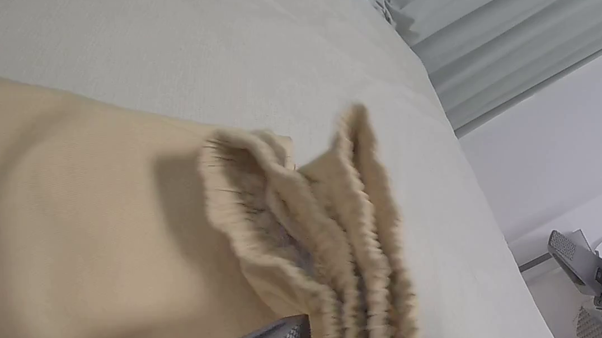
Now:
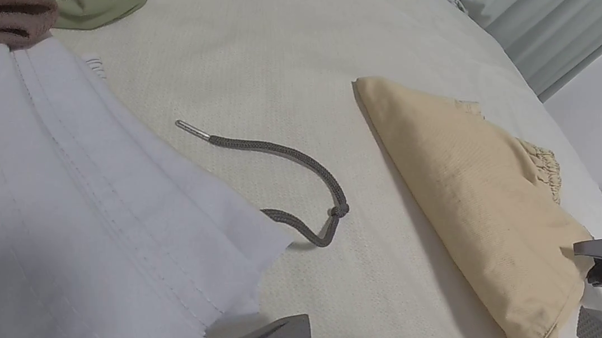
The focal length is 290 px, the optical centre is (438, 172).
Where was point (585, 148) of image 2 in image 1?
[498, 189]
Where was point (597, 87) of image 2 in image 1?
[520, 129]
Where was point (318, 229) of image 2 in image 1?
out of view
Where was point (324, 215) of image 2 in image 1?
out of view
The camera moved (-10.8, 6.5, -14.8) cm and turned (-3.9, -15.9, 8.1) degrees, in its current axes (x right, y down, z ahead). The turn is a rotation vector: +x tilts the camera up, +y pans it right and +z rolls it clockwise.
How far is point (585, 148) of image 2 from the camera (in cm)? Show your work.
Match in image 1: (498, 189)
Lens distortion: too large to triangulate
Depth by eye ≈ 212.7 cm
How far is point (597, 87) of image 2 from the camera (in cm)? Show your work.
Match in image 1: (520, 129)
Lens distortion: too large to triangulate
Depth by eye ≈ 199.2 cm
